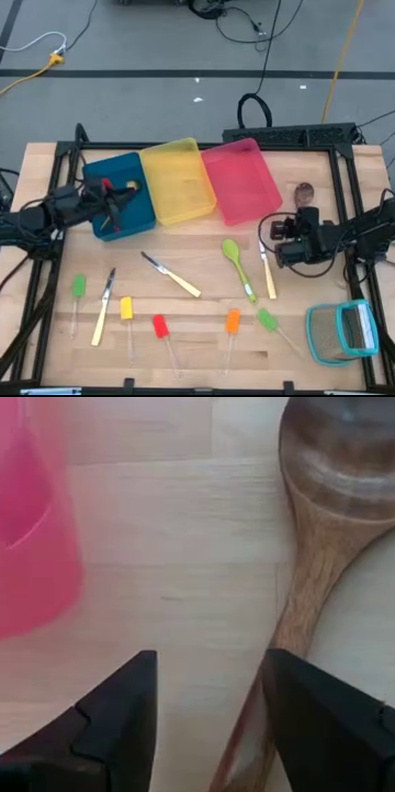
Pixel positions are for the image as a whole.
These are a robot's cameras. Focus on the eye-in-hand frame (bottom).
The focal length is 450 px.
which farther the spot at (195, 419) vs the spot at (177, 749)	The spot at (195, 419)
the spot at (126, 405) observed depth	17.5 cm
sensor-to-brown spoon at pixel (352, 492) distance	13.4 cm
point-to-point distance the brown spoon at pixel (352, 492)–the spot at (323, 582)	3.0 cm
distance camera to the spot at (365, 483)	13.4 cm
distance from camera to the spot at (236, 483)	15.4 cm
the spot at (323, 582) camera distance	12.5 cm
